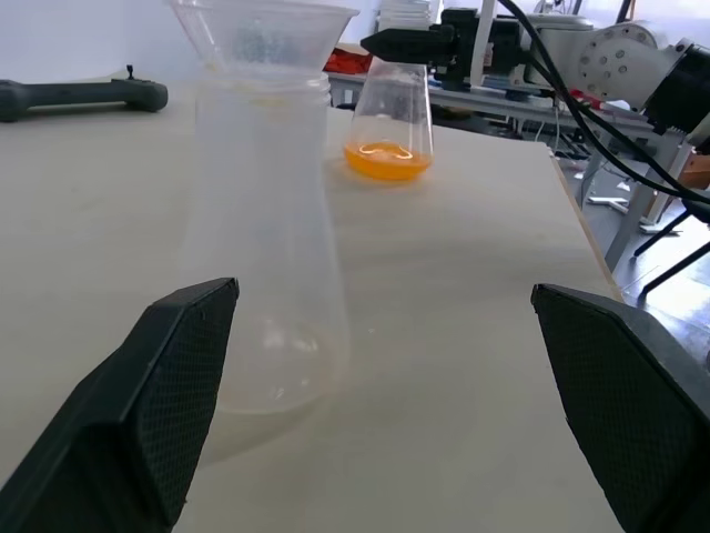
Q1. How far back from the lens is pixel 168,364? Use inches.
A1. Looks like 2.6 in.

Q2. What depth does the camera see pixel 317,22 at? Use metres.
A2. Roughly 0.127 m.

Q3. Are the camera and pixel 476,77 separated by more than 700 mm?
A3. no

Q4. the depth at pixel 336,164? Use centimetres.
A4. About 49.0 cm.

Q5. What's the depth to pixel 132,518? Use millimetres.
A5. I'd say 62 mm.

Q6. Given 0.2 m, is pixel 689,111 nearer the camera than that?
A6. no

